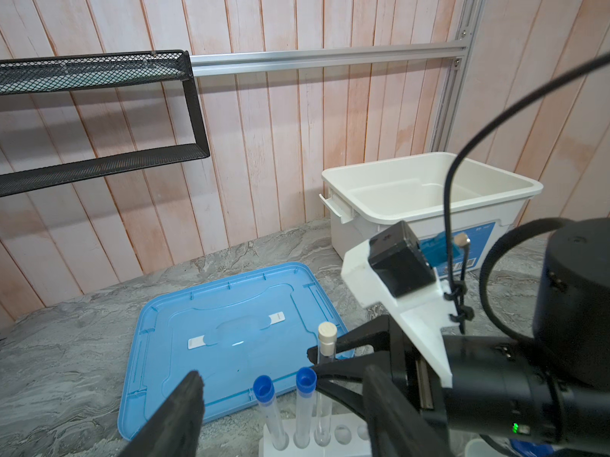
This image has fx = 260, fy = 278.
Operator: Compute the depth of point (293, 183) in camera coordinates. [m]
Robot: Roughly 0.672 m.
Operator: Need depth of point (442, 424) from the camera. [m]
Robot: Roughly 0.145 m.
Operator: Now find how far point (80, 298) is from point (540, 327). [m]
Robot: Roughly 0.695 m.
